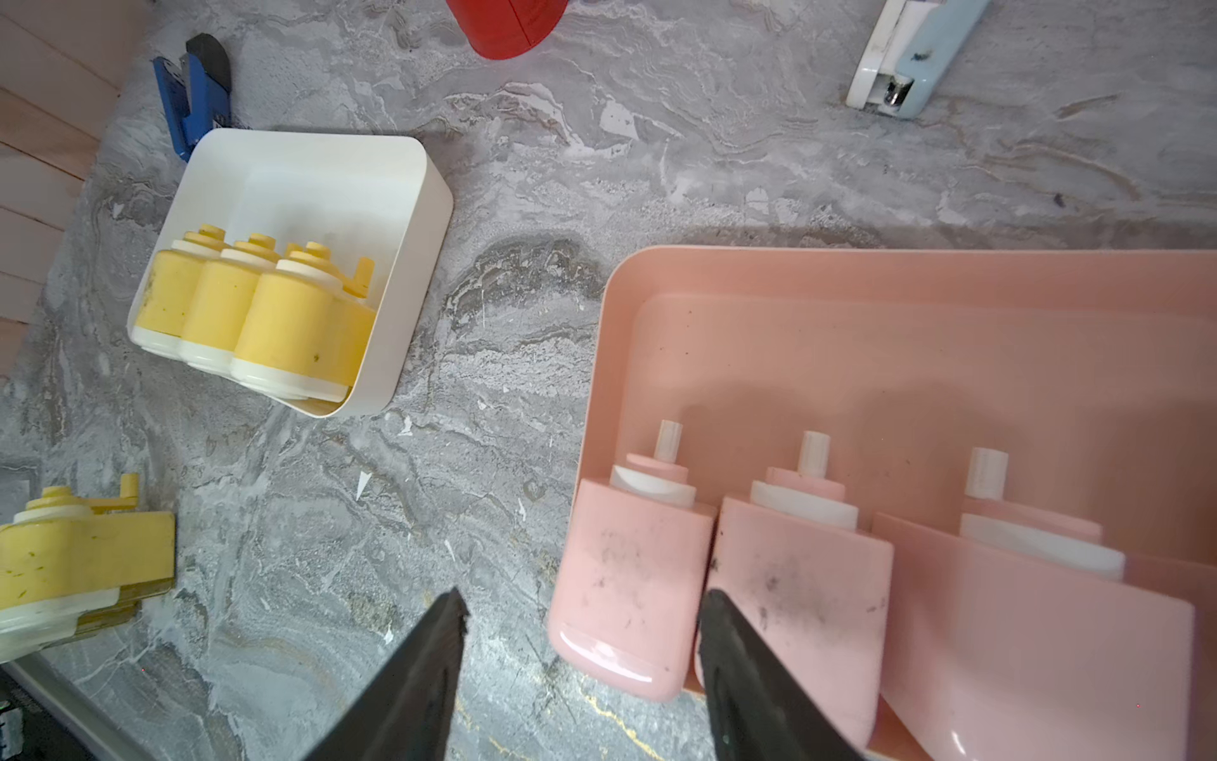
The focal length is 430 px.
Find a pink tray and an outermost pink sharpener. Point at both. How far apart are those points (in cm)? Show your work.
Pink tray: at (922, 317), depth ≈ 20.8 cm
Outermost pink sharpener: at (625, 572), depth ≈ 15.4 cm
Gap across the image ≈ 17.7 cm
Depth gap = 20.8 - 15.4 = 5.4 cm
Distance = sqrt(gap across the image^2 + depth gap^2) = sqrt(17.7^2 + 5.4^2) = 18.5 cm
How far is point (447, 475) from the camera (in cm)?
27.9
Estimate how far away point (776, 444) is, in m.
0.218
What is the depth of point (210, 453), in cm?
35.5
